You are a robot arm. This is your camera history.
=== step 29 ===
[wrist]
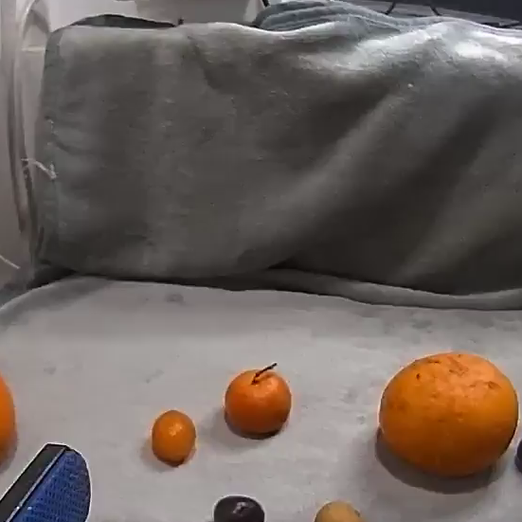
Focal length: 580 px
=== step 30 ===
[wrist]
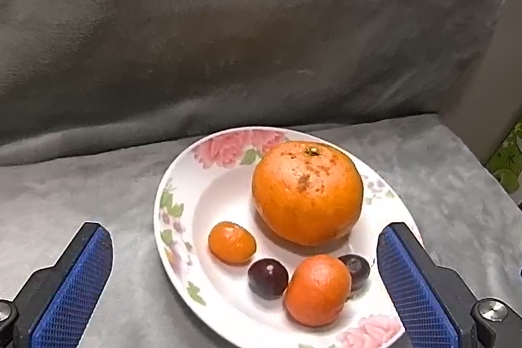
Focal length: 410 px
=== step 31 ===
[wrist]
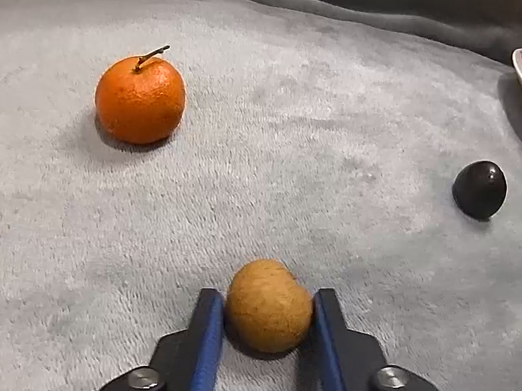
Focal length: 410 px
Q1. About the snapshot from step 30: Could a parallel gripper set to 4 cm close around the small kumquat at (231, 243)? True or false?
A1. true

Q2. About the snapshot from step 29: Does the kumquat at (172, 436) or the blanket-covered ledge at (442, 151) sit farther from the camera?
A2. the blanket-covered ledge

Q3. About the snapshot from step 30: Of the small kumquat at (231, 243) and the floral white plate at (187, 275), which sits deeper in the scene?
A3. the small kumquat

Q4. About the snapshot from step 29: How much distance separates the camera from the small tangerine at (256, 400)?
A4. 31.0 cm

